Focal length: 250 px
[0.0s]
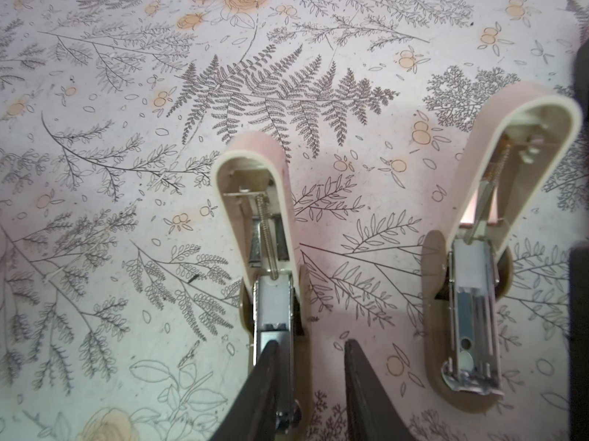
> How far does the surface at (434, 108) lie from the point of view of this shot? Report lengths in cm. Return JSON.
{"answer_cm": 14.9}
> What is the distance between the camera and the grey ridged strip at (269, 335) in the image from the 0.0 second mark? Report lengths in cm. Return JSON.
{"answer_cm": 10.1}
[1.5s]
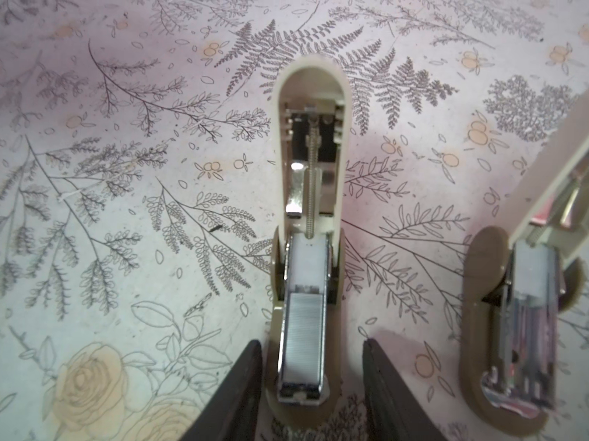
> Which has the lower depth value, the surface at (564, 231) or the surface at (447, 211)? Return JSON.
{"answer": "surface at (564, 231)"}
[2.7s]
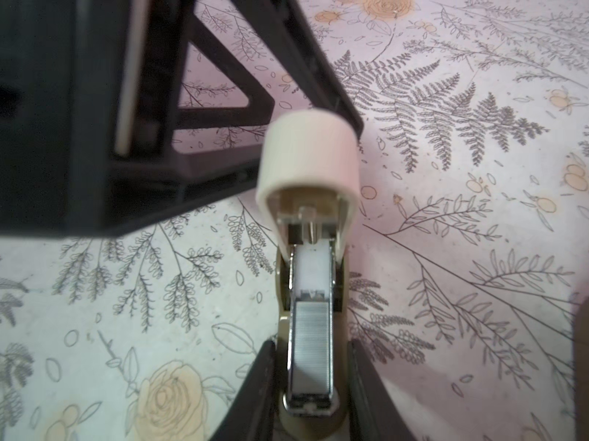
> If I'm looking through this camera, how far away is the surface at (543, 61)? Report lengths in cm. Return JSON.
{"answer_cm": 15.9}
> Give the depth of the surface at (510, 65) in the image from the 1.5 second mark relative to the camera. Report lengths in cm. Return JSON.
{"answer_cm": 15.2}
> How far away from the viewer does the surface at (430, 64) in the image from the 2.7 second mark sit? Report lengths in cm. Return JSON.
{"answer_cm": 17.0}
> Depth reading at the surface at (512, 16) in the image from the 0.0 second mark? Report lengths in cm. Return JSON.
{"answer_cm": 16.6}
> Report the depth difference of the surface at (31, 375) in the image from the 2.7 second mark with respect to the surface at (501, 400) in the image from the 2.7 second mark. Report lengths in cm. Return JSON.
{"answer_cm": 2.6}
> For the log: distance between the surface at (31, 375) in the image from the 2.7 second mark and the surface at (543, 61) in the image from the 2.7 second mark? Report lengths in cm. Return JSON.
{"answer_cm": 33.2}
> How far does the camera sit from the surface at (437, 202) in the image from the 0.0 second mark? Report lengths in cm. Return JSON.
{"answer_cm": 12.9}
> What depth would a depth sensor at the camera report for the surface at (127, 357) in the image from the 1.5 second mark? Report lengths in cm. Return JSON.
{"answer_cm": 10.6}
